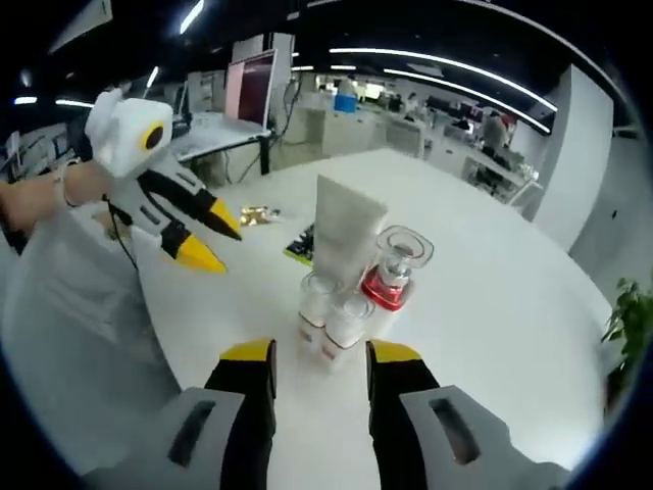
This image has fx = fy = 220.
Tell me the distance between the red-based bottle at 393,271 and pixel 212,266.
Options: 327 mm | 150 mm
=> 150 mm
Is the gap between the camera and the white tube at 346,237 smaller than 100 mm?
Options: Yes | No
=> No
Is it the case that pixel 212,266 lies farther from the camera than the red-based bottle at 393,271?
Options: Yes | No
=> Yes
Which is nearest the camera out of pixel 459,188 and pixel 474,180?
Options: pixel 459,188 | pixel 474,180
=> pixel 459,188
